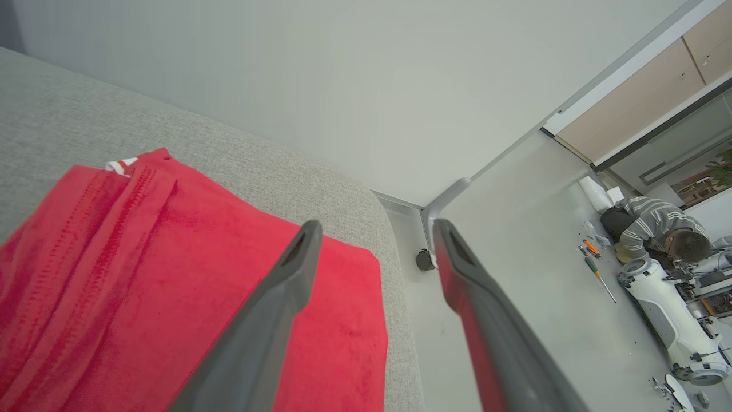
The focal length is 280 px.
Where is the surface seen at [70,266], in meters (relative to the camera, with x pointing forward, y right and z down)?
(0.116, -0.127, 0.027)

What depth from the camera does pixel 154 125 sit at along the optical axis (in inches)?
8.75

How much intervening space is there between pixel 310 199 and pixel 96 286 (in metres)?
0.173

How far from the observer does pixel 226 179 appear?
8.97 inches

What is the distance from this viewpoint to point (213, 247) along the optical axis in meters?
0.162

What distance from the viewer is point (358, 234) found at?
0.291m

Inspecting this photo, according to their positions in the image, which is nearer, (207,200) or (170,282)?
(170,282)

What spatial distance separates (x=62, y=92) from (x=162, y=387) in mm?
221

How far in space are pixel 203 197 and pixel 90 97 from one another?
134 mm

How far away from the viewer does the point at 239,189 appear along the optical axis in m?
0.229

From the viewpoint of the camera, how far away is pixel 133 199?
5.82 inches

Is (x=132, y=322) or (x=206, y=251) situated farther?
(x=206, y=251)

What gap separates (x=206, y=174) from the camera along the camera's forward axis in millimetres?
219

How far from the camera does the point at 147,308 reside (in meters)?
0.128

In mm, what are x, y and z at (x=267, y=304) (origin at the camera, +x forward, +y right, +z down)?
(71, -25, 25)

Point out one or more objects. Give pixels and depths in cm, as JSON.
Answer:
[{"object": "red garment", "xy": [126, 274], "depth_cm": 12.9}]

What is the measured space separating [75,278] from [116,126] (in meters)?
0.141

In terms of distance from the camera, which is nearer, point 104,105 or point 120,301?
point 120,301
